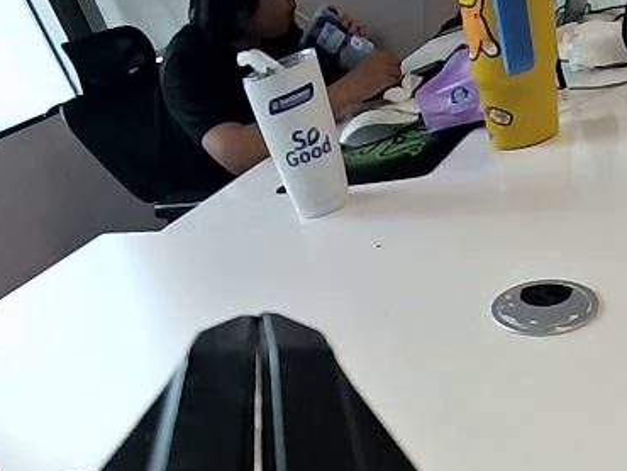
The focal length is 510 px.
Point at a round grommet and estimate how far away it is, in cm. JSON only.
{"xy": [543, 307], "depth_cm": 31.6}
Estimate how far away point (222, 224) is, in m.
0.72
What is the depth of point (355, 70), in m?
1.05
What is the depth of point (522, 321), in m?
0.32
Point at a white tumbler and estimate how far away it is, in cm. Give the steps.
Position in the image: (290, 102)
Opposite edges: (278, 64), (327, 212)
Apparent size = sqrt((327 - 278)**2 + (212 - 64)**2) = 156 px
Actual size ~ 16.8 cm
Distance = focal length * actual size / apparent size = 510 * 16.8 / 156 = 54.9 cm
